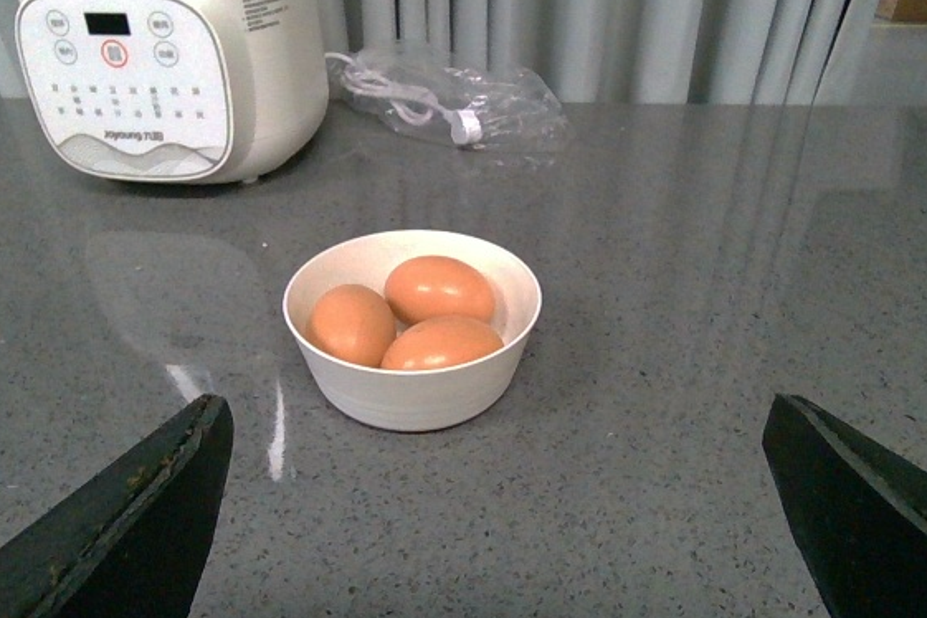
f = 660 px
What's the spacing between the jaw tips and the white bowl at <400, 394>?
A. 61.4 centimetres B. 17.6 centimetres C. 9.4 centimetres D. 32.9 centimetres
B
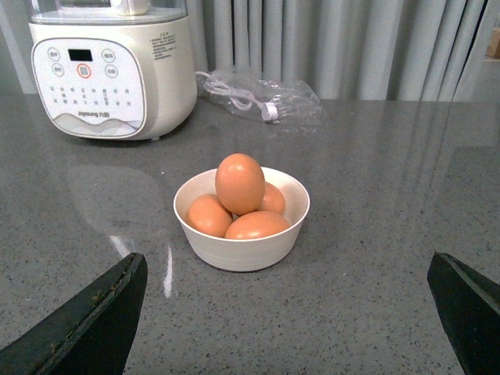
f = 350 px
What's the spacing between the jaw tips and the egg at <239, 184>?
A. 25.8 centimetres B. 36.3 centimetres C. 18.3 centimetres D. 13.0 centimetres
C
